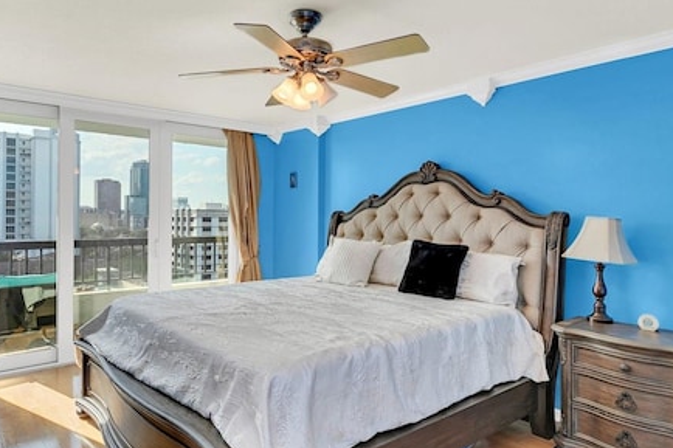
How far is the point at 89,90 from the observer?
12.5 ft

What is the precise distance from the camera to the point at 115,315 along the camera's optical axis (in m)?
2.82

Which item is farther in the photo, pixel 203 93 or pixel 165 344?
pixel 203 93

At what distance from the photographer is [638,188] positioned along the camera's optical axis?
296cm

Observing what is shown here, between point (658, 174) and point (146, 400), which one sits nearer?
point (146, 400)

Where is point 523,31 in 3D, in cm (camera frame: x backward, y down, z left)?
(-274, -111, -107)

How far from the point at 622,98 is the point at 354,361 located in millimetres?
2403

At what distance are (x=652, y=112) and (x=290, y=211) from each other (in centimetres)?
354

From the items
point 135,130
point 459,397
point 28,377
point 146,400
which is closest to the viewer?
point 146,400

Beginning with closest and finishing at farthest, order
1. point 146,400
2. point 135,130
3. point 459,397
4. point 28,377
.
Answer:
point 146,400
point 459,397
point 28,377
point 135,130

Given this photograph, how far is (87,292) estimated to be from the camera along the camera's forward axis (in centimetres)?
428

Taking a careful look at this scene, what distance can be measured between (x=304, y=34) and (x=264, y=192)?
3316 mm

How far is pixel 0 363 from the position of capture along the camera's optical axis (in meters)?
3.81

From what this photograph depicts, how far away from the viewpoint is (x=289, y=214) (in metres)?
5.46

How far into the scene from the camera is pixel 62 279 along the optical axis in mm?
4062

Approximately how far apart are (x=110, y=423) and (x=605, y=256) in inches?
115

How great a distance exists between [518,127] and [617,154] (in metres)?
0.69

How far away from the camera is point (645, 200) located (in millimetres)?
2932

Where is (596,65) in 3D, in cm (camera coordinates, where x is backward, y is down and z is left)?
(-312, -103, -167)

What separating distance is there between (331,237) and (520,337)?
6.79ft

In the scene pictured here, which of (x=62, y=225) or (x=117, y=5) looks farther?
(x=62, y=225)

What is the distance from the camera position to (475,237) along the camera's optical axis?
3560 mm

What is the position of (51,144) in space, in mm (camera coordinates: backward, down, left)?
(-4016, -719, 2591)
